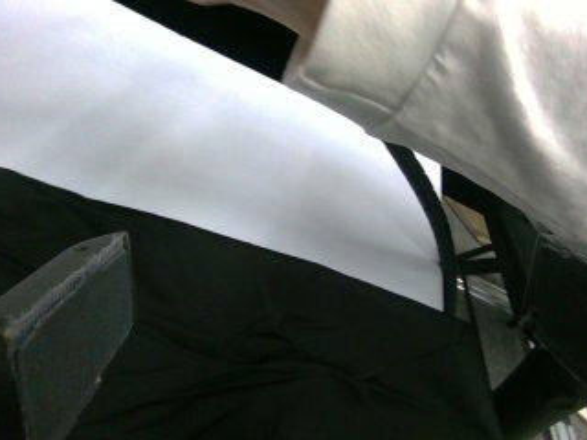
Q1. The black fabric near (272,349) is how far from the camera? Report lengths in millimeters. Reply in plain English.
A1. The range from the camera to the black fabric near (272,349) is 174 mm.

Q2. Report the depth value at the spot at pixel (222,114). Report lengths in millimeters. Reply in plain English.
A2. The spot at pixel (222,114) lies at roughly 279 mm from the camera.

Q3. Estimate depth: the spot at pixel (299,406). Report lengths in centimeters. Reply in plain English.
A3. The camera sees the spot at pixel (299,406) at a depth of 16.2 cm.

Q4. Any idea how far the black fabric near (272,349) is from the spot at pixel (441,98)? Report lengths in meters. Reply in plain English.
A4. The distance separating the black fabric near (272,349) and the spot at pixel (441,98) is roughly 0.124 m.

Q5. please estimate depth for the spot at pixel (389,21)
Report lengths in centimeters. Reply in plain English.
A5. The estimated depth of the spot at pixel (389,21) from the camera is 14.1 cm.

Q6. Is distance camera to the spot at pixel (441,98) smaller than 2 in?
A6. No

